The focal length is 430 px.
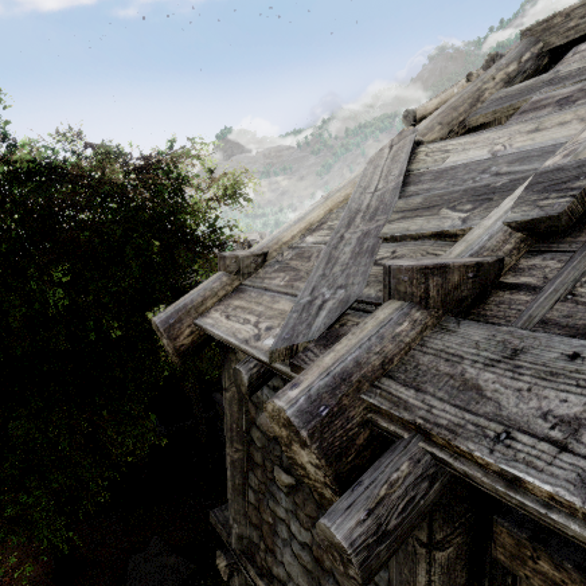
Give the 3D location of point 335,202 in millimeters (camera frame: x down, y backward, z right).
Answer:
(-994, -4745, 442)

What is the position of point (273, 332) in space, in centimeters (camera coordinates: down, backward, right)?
(27, -293, -14)

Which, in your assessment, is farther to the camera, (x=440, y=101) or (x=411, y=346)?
(x=440, y=101)

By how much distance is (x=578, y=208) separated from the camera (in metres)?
2.19

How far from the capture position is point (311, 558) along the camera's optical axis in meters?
3.71

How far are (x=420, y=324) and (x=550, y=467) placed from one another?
86cm

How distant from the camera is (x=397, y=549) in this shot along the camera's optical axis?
1.50m

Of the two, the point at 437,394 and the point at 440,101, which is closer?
the point at 437,394

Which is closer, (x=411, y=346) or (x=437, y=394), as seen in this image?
(x=437, y=394)

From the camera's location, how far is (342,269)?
9.89 ft

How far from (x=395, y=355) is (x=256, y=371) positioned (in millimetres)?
1102

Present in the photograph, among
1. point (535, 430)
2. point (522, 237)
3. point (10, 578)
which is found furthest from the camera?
point (10, 578)

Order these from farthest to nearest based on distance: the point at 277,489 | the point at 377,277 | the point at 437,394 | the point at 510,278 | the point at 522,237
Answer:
the point at 277,489 → the point at 377,277 → the point at 522,237 → the point at 510,278 → the point at 437,394

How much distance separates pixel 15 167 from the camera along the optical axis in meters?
4.83

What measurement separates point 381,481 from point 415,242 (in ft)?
5.61

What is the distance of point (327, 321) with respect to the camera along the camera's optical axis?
2573 millimetres

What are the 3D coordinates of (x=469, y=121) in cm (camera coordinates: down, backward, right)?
(-192, -500, 195)

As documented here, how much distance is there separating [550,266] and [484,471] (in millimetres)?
1118

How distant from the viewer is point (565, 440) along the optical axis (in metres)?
1.32

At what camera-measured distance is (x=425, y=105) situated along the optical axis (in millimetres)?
8190

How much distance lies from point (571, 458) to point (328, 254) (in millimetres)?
2175

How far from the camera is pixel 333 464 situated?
1.76 metres

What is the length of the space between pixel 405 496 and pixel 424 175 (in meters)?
3.22
